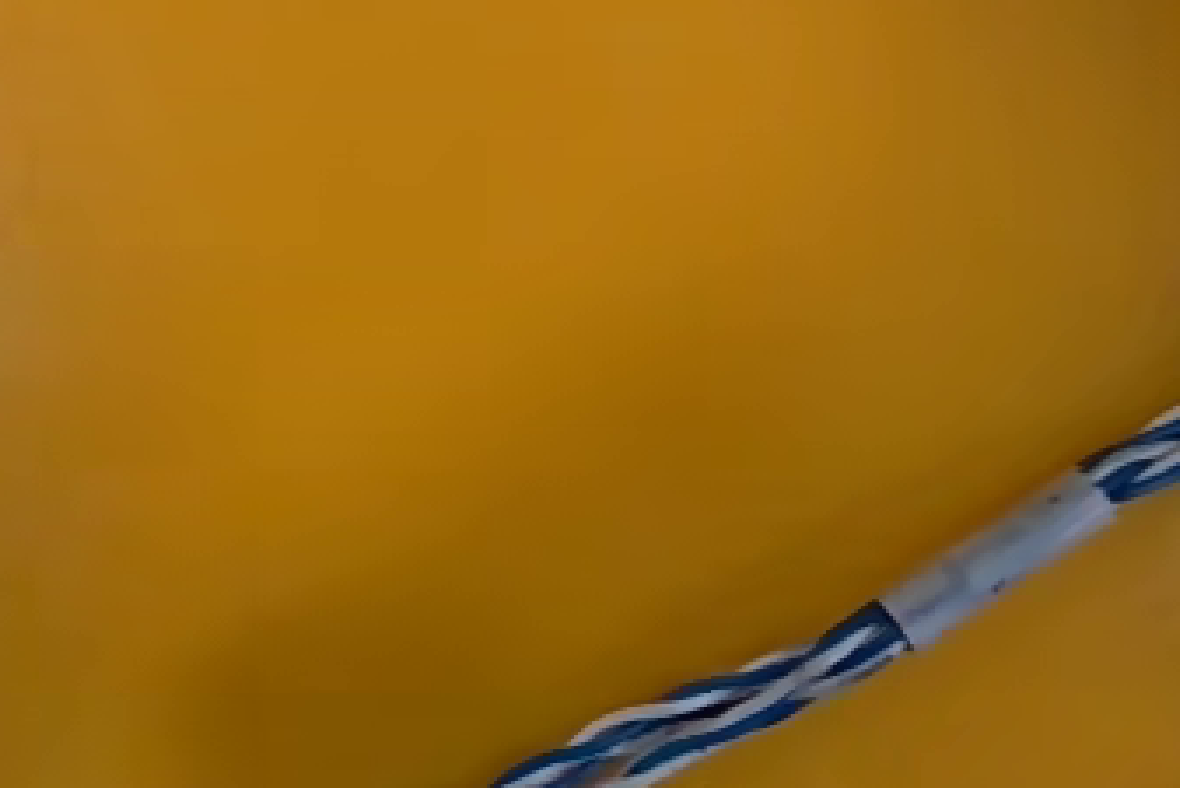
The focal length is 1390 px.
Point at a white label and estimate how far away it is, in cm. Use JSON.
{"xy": [1062, 513], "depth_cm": 11.0}
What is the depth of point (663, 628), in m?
0.116
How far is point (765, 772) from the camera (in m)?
0.119
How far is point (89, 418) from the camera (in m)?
0.113
